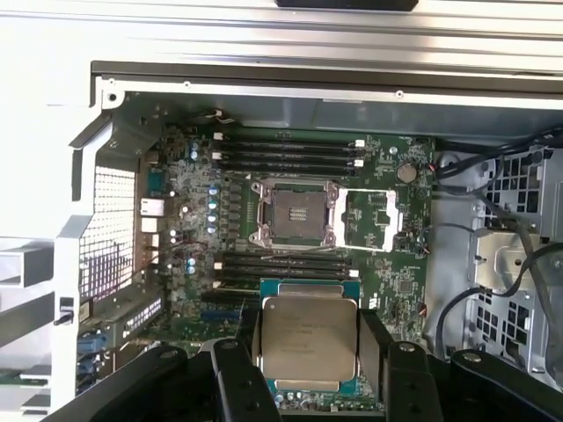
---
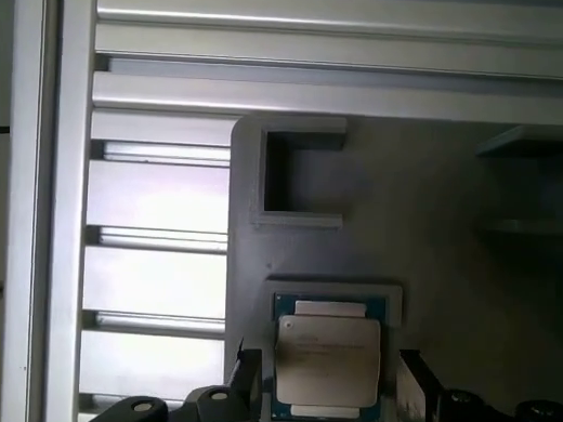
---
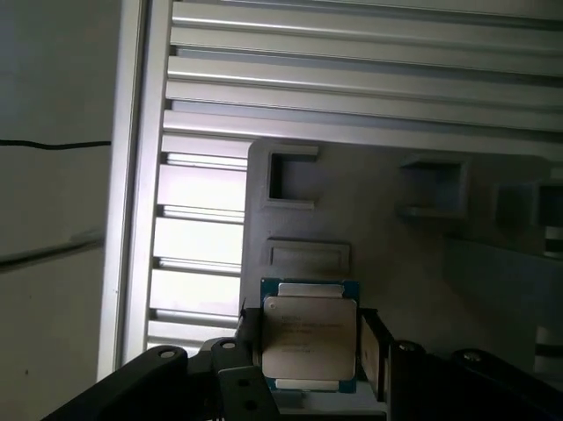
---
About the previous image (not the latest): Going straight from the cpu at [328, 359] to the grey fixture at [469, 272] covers 7.2 cm.
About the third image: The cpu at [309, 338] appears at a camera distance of 15.5 cm.
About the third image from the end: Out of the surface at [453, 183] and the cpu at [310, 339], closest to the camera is the cpu at [310, 339].
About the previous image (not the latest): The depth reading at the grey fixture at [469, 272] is 18.3 cm.
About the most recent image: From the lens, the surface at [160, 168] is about 25.8 cm away.
